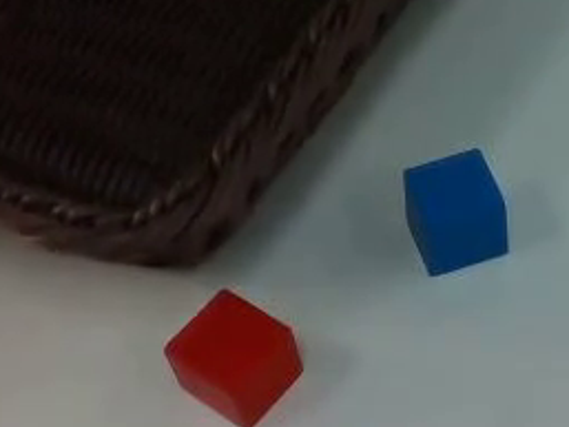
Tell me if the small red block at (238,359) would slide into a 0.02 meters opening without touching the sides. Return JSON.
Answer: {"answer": false}
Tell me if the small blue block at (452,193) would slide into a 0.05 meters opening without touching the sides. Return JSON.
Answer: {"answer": true}
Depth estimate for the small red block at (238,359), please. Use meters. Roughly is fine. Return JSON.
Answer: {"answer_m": 0.43}
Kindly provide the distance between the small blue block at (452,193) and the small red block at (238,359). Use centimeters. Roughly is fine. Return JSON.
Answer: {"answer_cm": 9}
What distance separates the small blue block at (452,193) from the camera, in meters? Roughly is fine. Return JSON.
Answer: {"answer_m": 0.47}
